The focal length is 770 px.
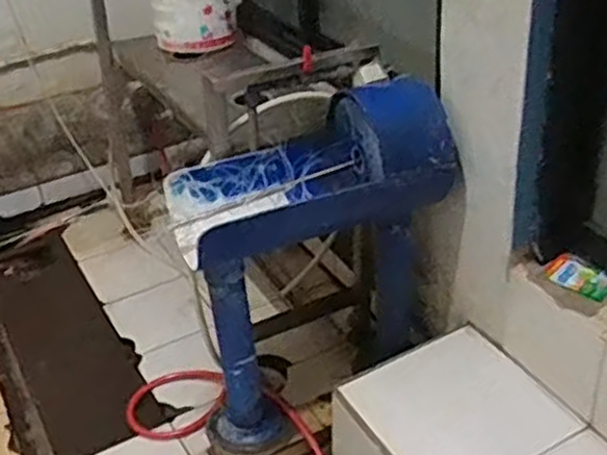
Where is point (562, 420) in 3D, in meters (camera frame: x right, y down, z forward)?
(0.581, 0.430, 1.728)

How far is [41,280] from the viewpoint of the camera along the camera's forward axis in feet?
8.937

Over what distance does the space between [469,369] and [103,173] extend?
5.217 ft

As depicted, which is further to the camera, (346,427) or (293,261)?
(293,261)

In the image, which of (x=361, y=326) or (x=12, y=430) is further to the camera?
(x=361, y=326)

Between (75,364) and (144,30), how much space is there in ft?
3.456

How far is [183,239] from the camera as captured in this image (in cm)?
173.3

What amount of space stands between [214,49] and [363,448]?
123.4cm

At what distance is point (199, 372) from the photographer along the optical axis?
212.4 cm

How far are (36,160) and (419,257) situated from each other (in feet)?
5.219

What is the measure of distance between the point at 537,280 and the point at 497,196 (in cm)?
20.6

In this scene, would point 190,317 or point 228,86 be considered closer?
point 228,86

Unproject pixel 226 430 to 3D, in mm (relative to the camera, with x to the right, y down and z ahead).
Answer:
(-192, 503, 1930)

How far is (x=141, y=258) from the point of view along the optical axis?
259.9cm

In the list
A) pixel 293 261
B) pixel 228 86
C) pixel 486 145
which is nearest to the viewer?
pixel 486 145

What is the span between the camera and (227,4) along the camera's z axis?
91.83 inches

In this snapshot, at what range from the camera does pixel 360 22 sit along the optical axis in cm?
199.1

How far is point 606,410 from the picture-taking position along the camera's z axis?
1.536 m

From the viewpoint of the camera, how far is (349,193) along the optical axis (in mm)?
1752

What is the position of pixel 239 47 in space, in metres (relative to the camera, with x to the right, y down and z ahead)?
(-0.190, -0.533, 2.270)

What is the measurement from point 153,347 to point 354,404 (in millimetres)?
754

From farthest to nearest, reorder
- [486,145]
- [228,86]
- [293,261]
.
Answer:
[293,261]
[228,86]
[486,145]

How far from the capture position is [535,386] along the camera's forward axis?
178.5cm
